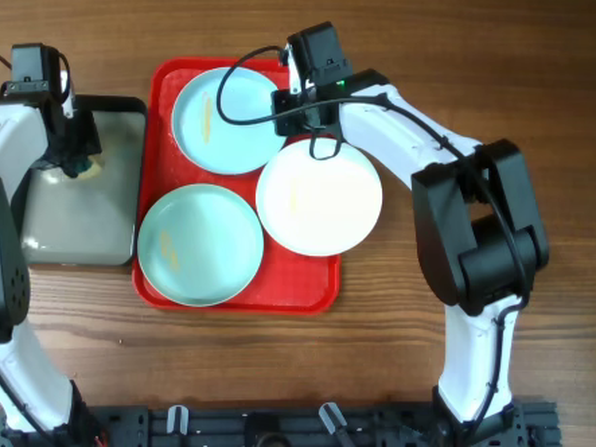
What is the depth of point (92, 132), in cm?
85.7
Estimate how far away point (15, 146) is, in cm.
59.7
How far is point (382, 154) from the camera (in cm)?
63.2
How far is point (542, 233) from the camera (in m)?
0.52
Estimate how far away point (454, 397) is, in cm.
66.7
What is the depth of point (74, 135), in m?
0.83
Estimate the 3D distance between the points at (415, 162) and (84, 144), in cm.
48.1
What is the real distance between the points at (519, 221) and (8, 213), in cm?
42.8
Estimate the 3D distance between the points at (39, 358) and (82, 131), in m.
0.35
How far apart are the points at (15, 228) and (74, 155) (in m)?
0.35
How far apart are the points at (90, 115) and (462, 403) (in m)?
0.59
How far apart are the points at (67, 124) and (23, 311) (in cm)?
34.4
